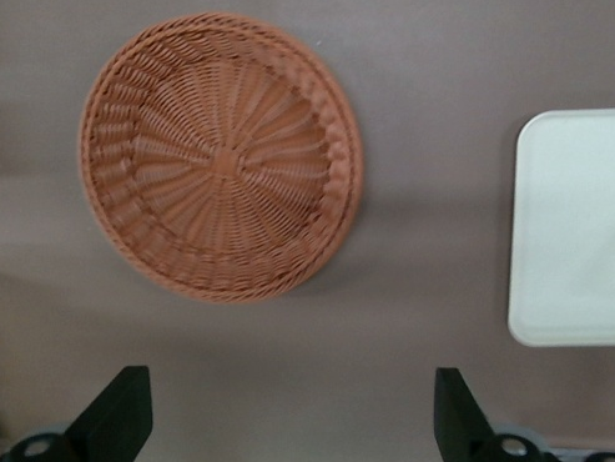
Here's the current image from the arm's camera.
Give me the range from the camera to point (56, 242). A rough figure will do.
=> 599 mm
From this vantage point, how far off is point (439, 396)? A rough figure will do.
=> 138 mm
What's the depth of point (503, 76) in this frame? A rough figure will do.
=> 490 mm
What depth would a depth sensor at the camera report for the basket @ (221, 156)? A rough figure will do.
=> 534 mm
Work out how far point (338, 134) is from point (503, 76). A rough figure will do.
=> 185 mm
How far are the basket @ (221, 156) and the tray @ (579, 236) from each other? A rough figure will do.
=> 405 mm
